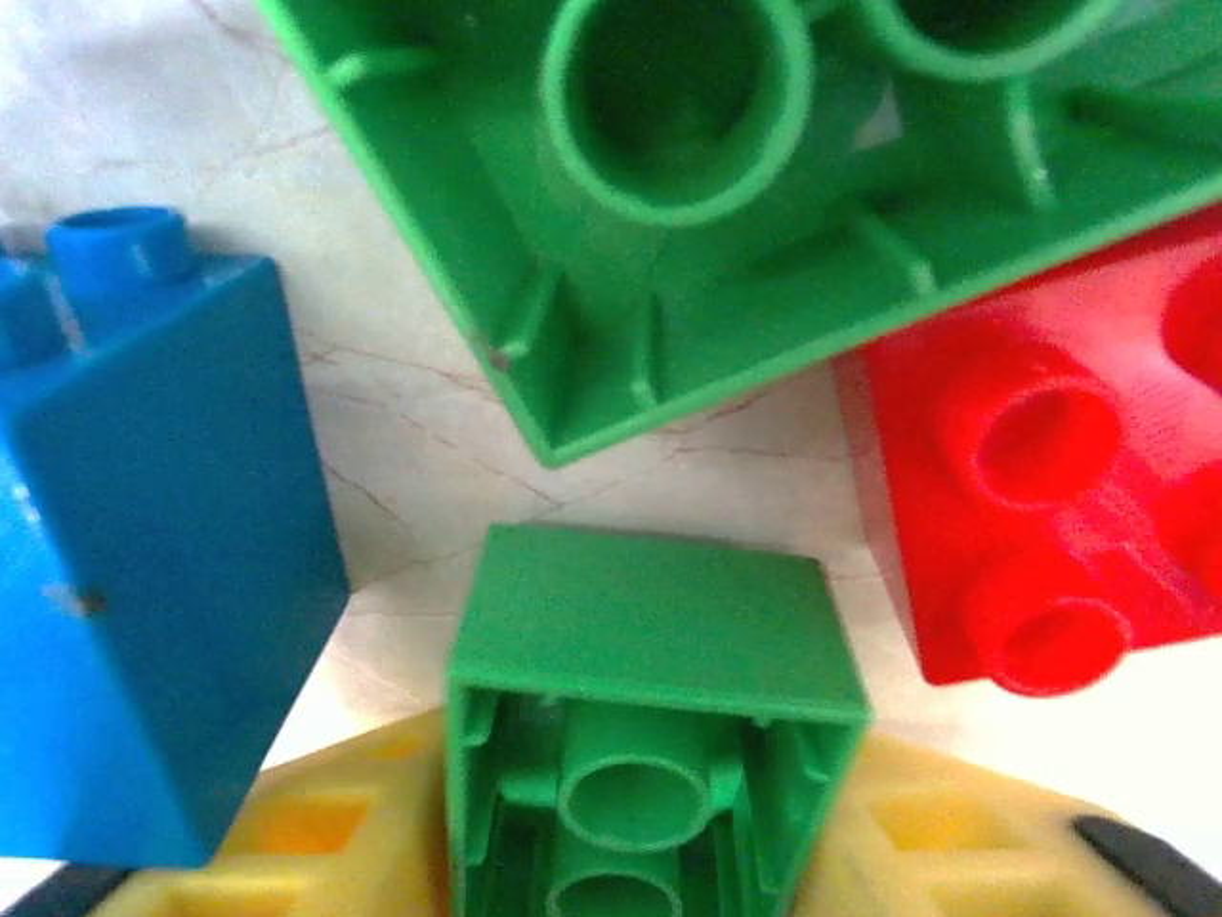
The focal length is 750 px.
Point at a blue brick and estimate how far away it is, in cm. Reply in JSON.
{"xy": [176, 593], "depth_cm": 5.3}
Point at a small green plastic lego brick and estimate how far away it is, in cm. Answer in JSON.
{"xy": [690, 644], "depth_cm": 6.1}
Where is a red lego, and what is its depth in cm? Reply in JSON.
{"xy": [1037, 425], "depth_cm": 4.5}
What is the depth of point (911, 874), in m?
0.057
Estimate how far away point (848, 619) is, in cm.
8.0
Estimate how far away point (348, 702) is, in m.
0.091
